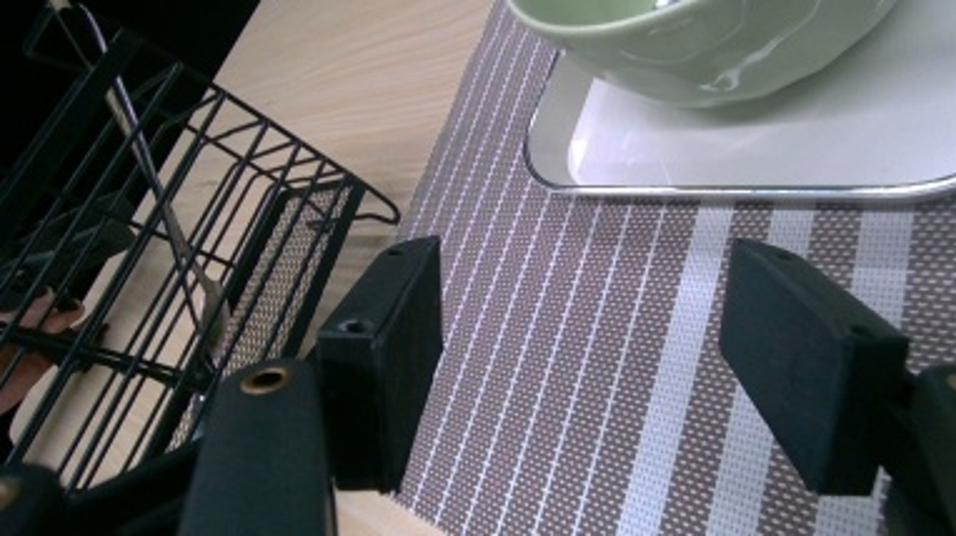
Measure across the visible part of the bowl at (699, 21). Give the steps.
True span ~ 9.2 cm
Edge pixels: (521, 21), (877, 21)
Apparent span = 877 - 521 = 356 px
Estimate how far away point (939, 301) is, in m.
0.123
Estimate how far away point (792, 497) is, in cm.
12.3
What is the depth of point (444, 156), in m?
0.271
